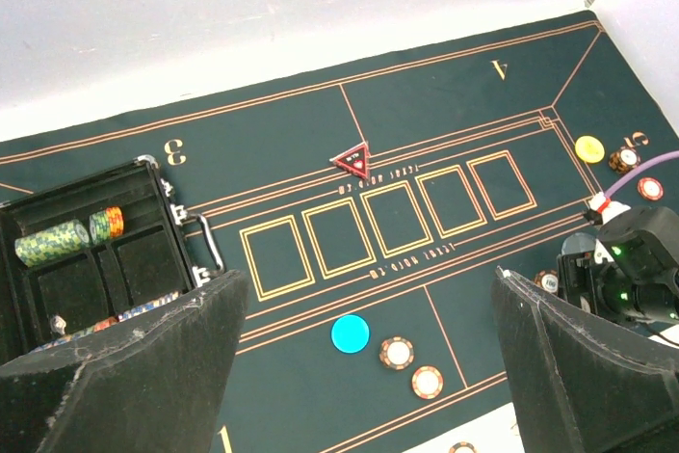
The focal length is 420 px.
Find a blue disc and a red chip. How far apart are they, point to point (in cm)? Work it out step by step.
Blue disc: pixel (350, 330), depth ~ 56.2 cm
Red chip: pixel (650, 188), depth ~ 69.9 cm
Gap across the image ~ 53.4 cm
Depth gap = 69.9 - 56.2 = 13.7 cm
Distance = sqrt(gap across the image**2 + depth gap**2) = sqrt(53.4**2 + 13.7**2) = 55.1 cm
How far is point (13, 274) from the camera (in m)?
0.508
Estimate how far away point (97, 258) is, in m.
0.545
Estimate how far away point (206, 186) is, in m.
0.616
